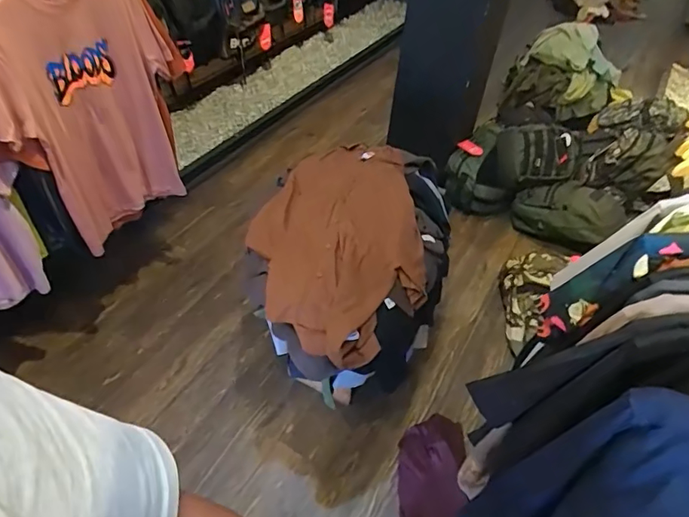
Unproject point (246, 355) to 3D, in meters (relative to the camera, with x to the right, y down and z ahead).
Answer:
(-0.356, 0.353, 1.775)

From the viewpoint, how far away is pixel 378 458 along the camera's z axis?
1.482 metres

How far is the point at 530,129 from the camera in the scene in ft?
6.483

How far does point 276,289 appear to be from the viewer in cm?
122.5

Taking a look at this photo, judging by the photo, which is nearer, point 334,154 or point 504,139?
point 334,154

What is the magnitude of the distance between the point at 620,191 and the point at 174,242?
1815 millimetres

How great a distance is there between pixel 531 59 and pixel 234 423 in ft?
7.286

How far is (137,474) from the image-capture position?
350 mm

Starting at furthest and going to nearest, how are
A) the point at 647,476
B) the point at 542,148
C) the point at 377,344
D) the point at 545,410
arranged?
the point at 542,148
the point at 377,344
the point at 545,410
the point at 647,476

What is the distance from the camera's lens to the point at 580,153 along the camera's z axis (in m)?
2.057

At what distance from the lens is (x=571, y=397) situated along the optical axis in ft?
2.173

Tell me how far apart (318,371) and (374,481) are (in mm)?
436

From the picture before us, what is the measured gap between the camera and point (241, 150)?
228.2 centimetres

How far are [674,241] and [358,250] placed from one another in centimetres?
69.6

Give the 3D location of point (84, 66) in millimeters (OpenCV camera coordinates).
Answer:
(-735, -541, 1374)

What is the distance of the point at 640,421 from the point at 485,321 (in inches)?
54.95

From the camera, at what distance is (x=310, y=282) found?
1.195 m

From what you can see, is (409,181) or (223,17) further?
(223,17)

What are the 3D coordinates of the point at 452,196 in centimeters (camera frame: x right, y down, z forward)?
(47.5, -27.3, 213.9)

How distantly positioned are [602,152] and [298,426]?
1.632 m

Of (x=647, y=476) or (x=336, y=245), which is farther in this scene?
(x=336, y=245)

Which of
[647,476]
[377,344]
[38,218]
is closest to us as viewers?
[647,476]

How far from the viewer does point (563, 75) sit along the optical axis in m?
2.400
